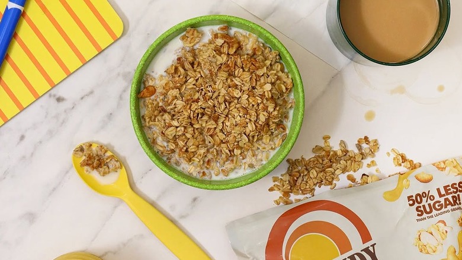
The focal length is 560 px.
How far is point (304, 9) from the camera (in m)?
0.51
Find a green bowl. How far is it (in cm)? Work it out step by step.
Location: (267, 41)
Edge pixels: (163, 34), (273, 169)
Span in pixels = √((273 - 163)² + (169 - 34)²) = 174 px
Physical span ≈ 14.5 cm
Distance = focal length × physical span / span in pixels = 560 × 14.5 / 174 = 46.7 cm
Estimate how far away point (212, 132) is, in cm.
47.4
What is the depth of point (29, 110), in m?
0.50
